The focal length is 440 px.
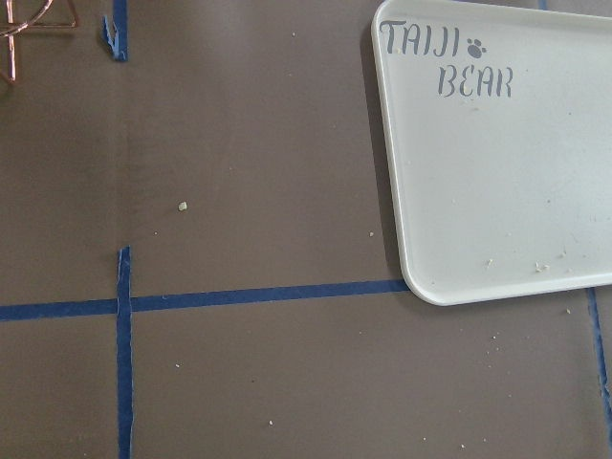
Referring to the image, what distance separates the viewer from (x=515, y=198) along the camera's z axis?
39.6cm

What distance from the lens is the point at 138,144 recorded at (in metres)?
0.32

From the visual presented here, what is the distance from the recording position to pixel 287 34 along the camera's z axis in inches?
14.19

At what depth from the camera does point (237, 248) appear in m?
0.33

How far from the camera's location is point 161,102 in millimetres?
325

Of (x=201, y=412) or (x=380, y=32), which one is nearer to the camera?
(x=201, y=412)

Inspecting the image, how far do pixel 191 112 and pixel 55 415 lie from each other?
0.732 feet

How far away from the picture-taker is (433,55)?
39.4 cm

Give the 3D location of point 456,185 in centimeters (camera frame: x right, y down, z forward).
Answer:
(12.8, -3.9, 38.1)

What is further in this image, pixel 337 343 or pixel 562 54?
pixel 562 54

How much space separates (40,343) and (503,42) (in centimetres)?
45.4

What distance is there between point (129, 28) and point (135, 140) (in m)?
0.09

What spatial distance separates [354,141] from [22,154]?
0.24 metres

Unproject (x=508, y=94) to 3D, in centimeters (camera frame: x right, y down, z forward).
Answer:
(18.6, -12.7, 41.0)

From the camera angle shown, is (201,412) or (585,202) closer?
(201,412)

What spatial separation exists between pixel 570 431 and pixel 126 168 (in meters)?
0.42

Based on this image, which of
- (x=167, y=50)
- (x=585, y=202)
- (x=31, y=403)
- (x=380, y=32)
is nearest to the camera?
(x=31, y=403)

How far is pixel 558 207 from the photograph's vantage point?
1.337ft

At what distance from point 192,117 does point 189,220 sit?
0.255 ft

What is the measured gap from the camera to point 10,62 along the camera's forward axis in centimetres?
30.2

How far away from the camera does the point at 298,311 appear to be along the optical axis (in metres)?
0.33

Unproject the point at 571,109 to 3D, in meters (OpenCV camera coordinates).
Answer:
(0.256, -0.119, 0.429)

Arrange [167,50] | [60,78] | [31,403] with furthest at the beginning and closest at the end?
[167,50] → [60,78] → [31,403]
